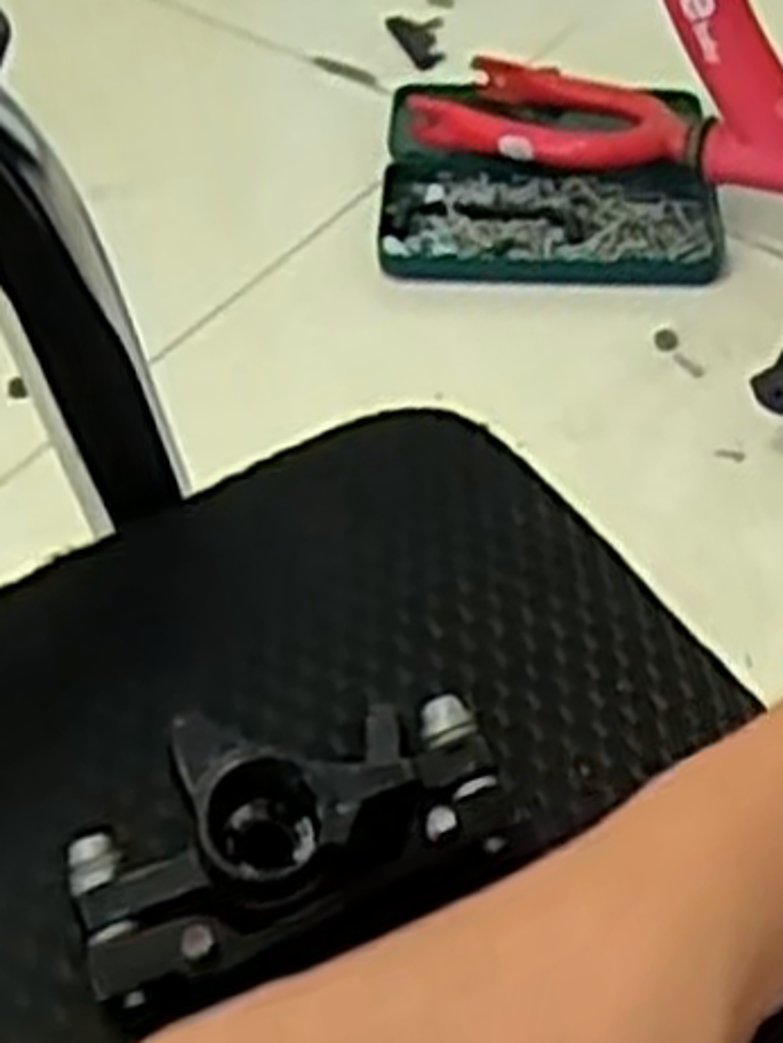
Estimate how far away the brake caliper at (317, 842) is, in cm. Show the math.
Edge pixels: (77, 923), (479, 722)
Real size ~ 9.0 cm
Size in pixels = sqrt((479 - 77)**2 + (923 - 722)**2) = 449 px
Focal length ~ 1700 px
Depth = focal length * real size / size in pixels = 1700 * 9.0 / 449 = 34.1 cm
